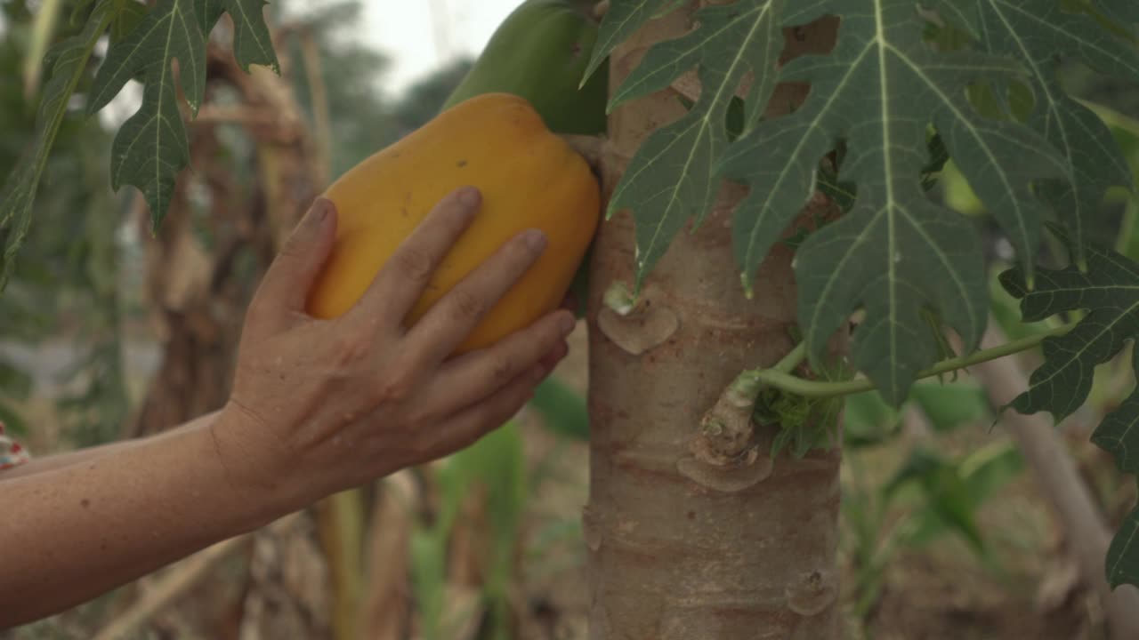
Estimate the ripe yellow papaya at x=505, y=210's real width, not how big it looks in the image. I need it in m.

0.122 m

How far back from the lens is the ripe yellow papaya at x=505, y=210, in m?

0.877 m

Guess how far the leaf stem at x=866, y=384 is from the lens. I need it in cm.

75.8 cm

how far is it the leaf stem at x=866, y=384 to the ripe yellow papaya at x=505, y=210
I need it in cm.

22.3 cm

